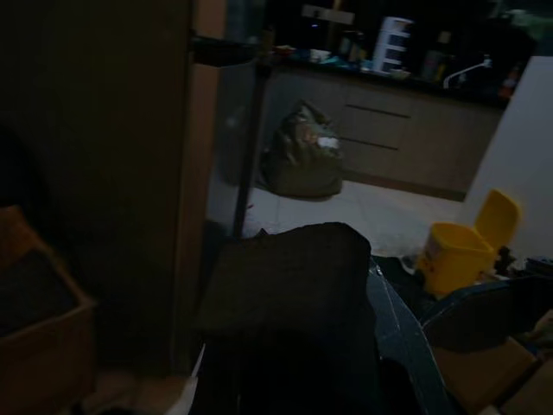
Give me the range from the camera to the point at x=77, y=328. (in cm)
49.9 cm.

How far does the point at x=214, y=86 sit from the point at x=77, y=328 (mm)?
474 mm.

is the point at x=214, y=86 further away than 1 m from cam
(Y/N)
N.

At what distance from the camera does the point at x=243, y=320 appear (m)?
0.076 m.

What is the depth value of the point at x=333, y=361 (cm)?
7.4 cm.

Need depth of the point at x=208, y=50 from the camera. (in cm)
65.0 cm.

